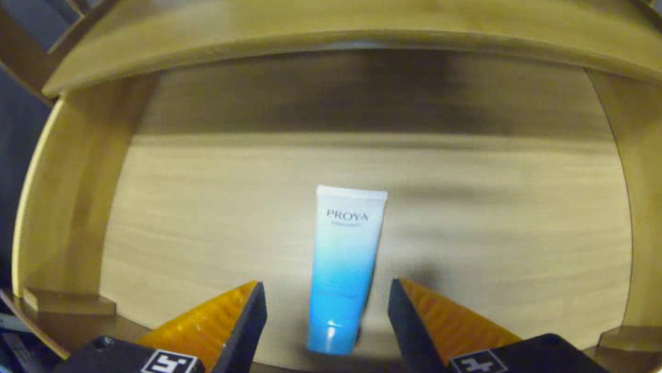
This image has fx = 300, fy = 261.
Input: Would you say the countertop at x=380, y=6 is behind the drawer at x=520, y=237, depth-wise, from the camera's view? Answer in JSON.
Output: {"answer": false}
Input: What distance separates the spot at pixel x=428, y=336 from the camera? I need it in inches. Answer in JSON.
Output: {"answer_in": 3}
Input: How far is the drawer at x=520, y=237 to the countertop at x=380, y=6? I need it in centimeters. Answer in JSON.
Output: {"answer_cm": 19}
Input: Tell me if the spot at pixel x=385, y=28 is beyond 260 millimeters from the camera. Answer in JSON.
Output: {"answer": false}
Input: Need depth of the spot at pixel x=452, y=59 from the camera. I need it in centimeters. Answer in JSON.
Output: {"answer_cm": 25}
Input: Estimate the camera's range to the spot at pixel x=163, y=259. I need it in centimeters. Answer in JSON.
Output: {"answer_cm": 21}
